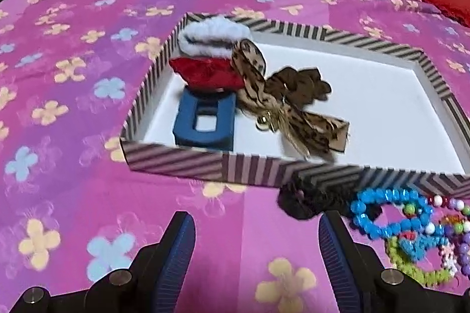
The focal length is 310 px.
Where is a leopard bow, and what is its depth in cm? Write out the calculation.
Pixel: (314, 134)
Opposite edges: (233, 66), (333, 150)
Apparent span = √((333 - 233)² + (150 - 66)²) = 131 px
Real span ≈ 11.7 cm
Depth = focal length · real span / apparent span = 310 · 11.7 / 131 = 27.7 cm
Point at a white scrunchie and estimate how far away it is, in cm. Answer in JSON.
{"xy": [212, 37], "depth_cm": 32.2}
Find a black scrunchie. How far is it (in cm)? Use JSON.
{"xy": [300, 199], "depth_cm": 22.2}
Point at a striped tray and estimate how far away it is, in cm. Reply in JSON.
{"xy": [145, 156], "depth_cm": 21.8}
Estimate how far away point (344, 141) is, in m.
0.242
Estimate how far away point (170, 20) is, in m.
0.430
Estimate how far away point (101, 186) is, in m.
0.222
